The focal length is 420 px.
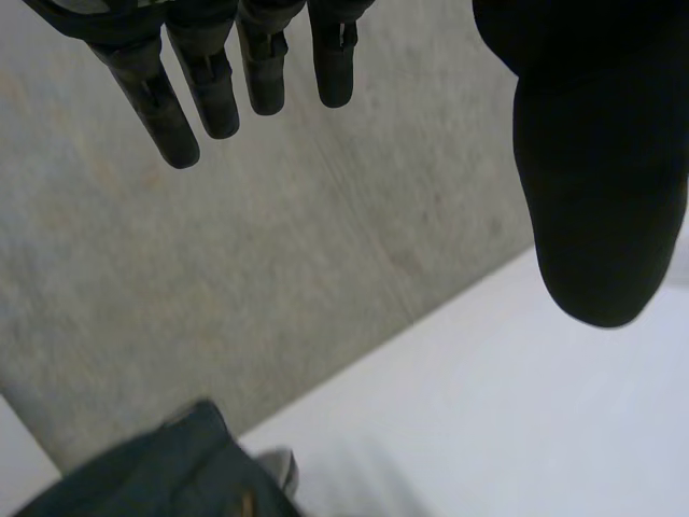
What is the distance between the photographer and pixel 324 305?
2.247ft

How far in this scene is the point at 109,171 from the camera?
590 millimetres

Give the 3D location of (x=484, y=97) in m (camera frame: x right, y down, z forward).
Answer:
(0.242, -0.286, 0.731)

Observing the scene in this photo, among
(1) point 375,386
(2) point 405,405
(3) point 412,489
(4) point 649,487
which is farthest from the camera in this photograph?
(1) point 375,386

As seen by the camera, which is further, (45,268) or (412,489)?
(45,268)

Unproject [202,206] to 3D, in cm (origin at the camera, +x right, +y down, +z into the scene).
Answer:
(-21.2, -8.3, 62.6)

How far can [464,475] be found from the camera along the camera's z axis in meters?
0.339

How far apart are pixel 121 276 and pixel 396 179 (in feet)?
1.467

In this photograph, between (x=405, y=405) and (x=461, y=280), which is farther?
(x=461, y=280)

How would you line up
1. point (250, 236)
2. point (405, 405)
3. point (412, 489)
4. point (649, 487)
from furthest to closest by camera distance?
1. point (250, 236)
2. point (405, 405)
3. point (412, 489)
4. point (649, 487)

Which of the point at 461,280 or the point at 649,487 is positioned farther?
the point at 461,280

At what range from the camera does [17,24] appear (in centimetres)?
55.2

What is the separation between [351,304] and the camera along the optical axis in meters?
0.696

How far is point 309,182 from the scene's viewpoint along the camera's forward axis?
66.4cm

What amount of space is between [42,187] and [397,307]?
0.552 metres

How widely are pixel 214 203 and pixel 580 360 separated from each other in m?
0.511

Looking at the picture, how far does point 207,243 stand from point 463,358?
1.300 feet

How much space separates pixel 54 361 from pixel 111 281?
135mm

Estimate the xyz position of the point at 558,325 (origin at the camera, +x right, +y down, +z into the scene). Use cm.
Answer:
(23.2, 7.0, 46.0)

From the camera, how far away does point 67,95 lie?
0.571 m

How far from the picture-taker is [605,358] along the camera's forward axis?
37.7 cm

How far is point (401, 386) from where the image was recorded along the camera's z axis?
1.693 ft
